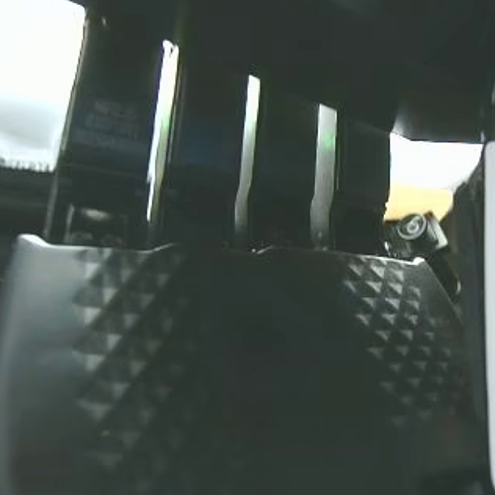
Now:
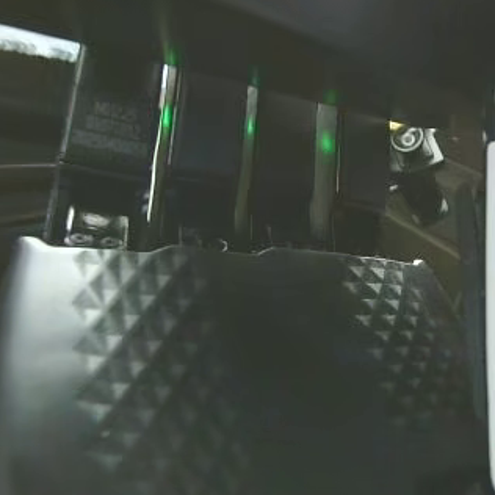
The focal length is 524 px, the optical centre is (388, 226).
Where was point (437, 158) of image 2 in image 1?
[445, 239]
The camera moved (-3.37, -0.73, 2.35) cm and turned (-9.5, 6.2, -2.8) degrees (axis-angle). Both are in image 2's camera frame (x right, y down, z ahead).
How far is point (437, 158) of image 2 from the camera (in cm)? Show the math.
Match in image 1: (445, 239)
Lens distortion: small
With the camera's turn undone = (445, 239) rotated by (9.5, -6.2, 2.8) degrees = (390, 153)
Parallax in x = 390 - 437 = -47 px
Pixels from centre = 390 - 388 = 2 px
Depth = (focal length * move right - pixels from centre * move ahead) / parallax = (524 * (-3.37) - 2 * 2.35) / (-47) = (-1765.88 - 4.7) / (-47) = -1770.58 / (-47) = 37.7 cm
